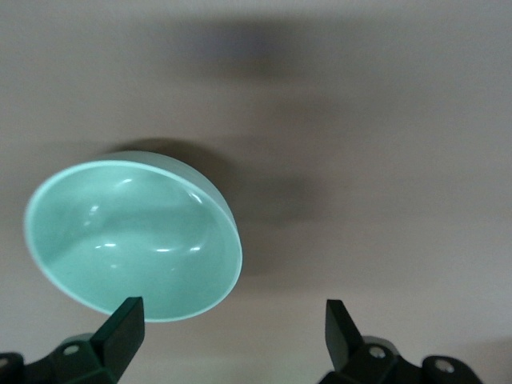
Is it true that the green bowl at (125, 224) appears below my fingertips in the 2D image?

no

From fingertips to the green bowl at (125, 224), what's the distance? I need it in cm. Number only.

12.8

